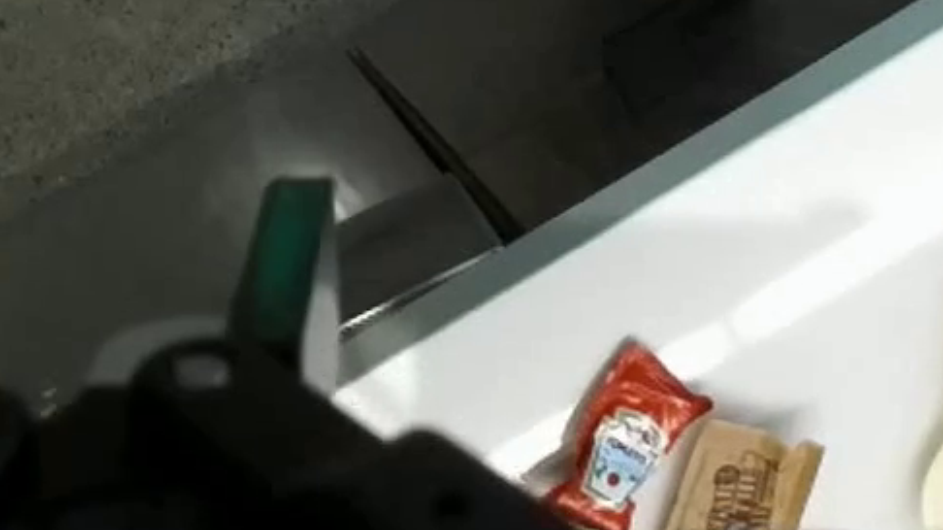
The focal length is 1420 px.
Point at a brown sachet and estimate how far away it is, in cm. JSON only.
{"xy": [749, 470], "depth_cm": 51.2}
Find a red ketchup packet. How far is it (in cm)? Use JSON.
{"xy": [639, 408], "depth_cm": 50.3}
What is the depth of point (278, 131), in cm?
119.4
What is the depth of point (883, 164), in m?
0.51
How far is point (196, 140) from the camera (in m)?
1.31
